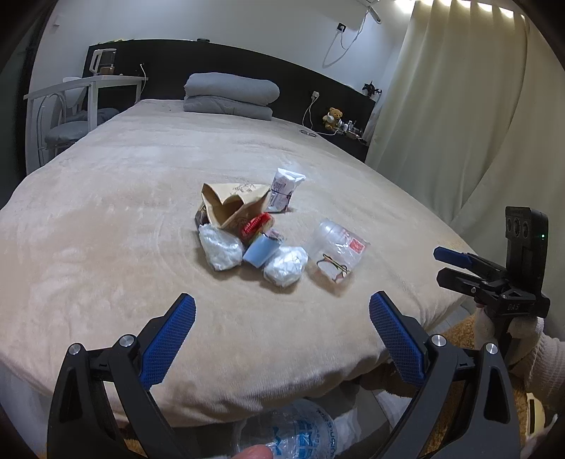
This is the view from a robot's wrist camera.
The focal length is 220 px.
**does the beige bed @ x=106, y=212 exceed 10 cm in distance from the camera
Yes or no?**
yes

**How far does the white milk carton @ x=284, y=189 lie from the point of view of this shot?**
36.4 cm

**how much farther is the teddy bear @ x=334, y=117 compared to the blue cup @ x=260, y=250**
173.0 cm

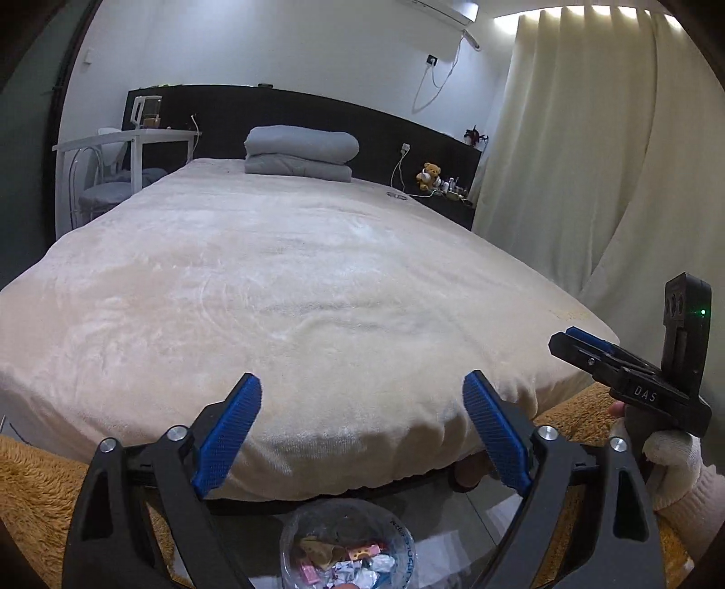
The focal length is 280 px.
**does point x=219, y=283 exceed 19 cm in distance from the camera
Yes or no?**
yes

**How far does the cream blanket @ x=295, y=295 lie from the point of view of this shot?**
38.0 cm

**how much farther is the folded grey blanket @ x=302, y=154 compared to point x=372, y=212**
58.9 cm

